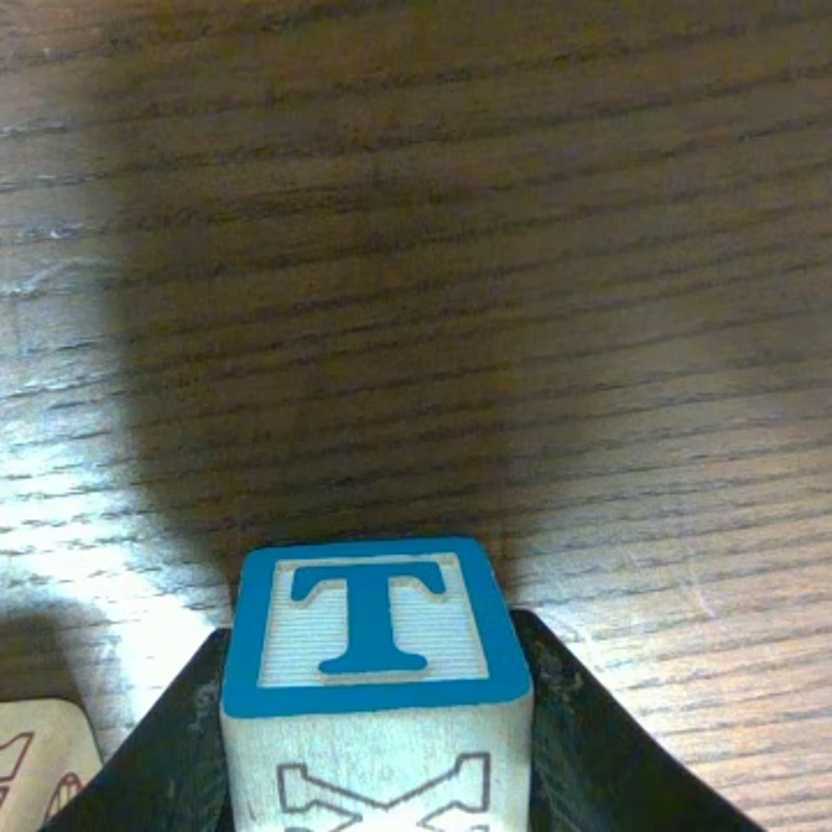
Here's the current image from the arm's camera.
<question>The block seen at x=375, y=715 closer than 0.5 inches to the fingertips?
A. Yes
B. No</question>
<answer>B</answer>
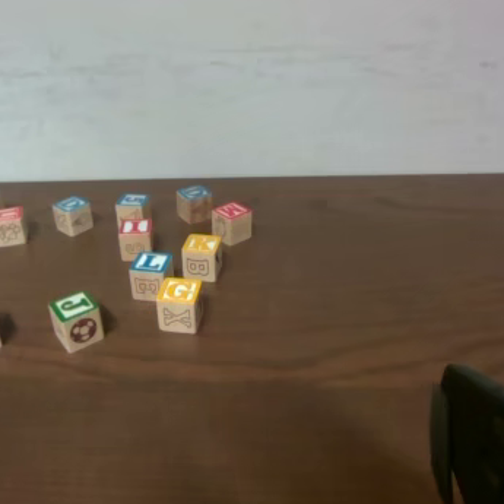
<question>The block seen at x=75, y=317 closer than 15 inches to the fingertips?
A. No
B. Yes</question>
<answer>B</answer>
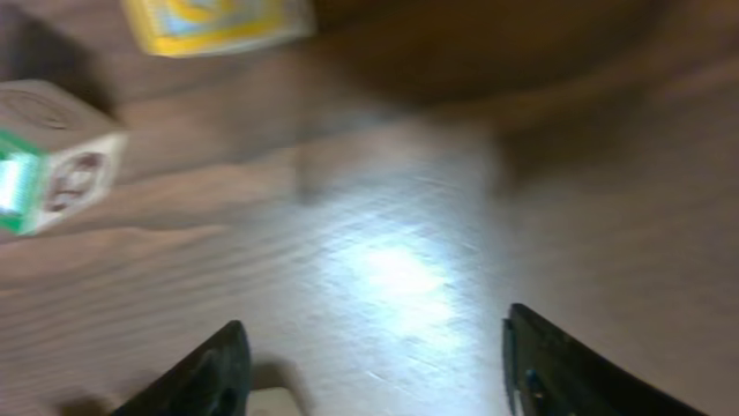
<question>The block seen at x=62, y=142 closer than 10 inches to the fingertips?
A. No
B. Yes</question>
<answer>B</answer>
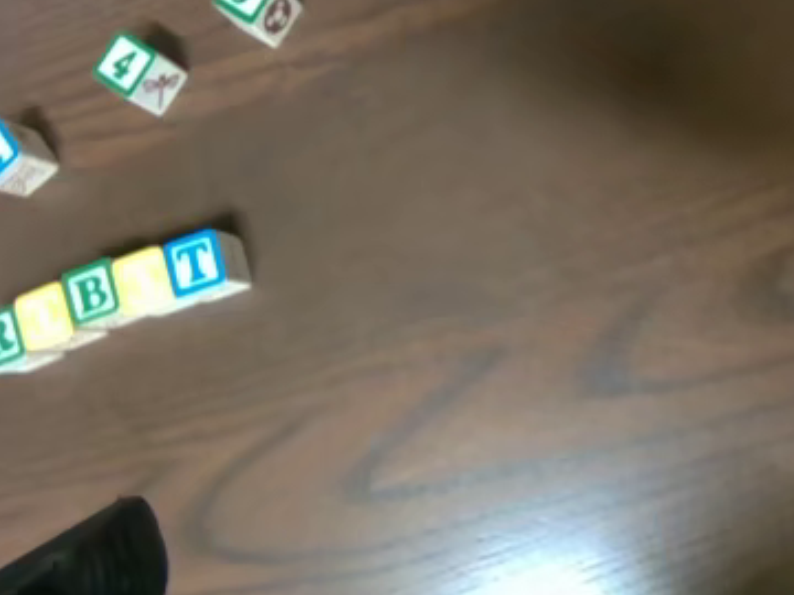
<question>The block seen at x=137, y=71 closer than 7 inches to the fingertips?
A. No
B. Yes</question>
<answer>A</answer>
